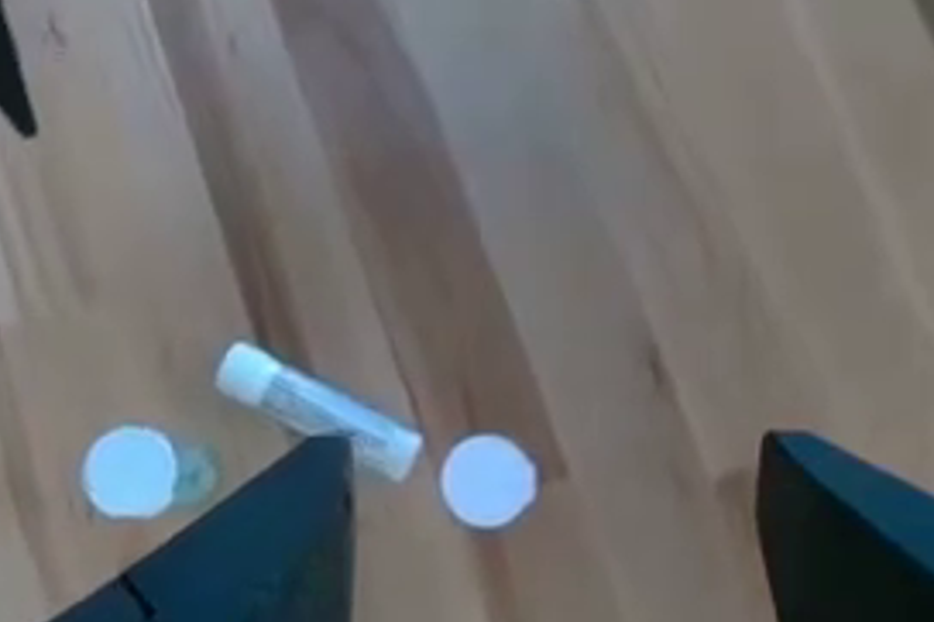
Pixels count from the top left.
Is the white-capped bottle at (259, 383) to the right of the white cap at (489, 475) or to the left of it, in the image? Left
I'm curious, is the white cap at (489, 475) narrower than 6cm? Return a boolean. True
